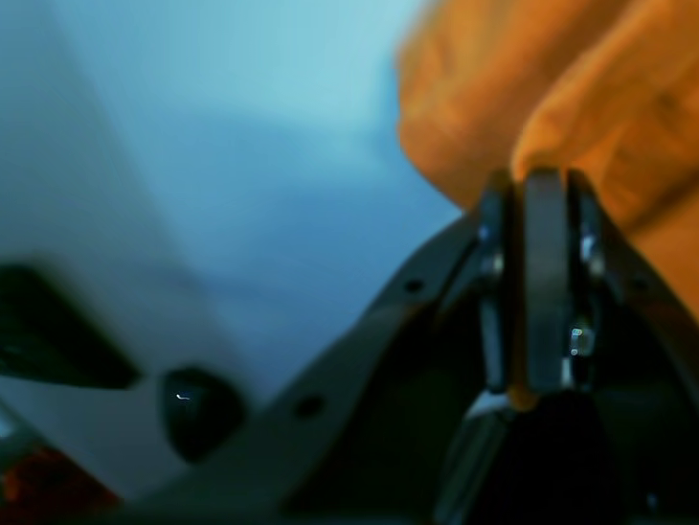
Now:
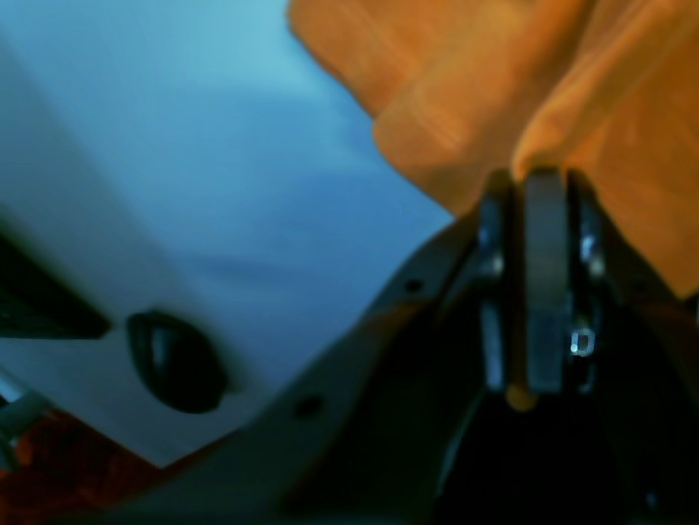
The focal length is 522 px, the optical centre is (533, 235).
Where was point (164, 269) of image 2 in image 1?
[219, 331]
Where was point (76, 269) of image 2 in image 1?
[126, 322]
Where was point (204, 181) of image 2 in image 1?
[282, 256]
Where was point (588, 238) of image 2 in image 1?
on the gripper
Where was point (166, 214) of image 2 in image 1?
[235, 281]
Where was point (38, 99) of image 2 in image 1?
[133, 167]
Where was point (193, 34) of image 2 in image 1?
[306, 130]
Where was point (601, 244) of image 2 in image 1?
on the gripper
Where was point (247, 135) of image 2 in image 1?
[336, 221]
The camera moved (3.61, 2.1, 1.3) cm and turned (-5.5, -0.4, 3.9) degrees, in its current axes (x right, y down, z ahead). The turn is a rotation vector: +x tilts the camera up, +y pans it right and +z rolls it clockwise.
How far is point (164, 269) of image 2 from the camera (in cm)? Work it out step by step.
In image 1: (219, 331)
Lens distortion: small
Corrected for the turn = (219, 331) rotated by (5.5, 0.4, -3.9) degrees = (234, 300)
Disparity in x = 234 - 164 = 70 px
Pixels from centre = 234 - 533 = -299 px
Depth = (focal length × move right - pixels from centre × move ahead) / disparity = (522 × 3.61 - (-299) × 1.3) / 70 = (1884.42 - (-388.7)) / 70 = 2273.12 / 70 = 32.5 cm
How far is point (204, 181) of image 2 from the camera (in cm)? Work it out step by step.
In image 1: (282, 256)
Lens distortion: small
Corrected for the turn = (282, 256) rotated by (5.5, 0.4, -3.9) degrees = (287, 223)
Disparity in x = 287 - 204 = 83 px
Pixels from centre = 287 - 533 = -246 px
Depth = (focal length × move right - pixels from centre × move ahead) / disparity = (522 × 3.61 - (-246) × 1.3) / 83 = (1884.42 - (-319.8)) / 83 = 2204.22 / 83 = 26.6 cm
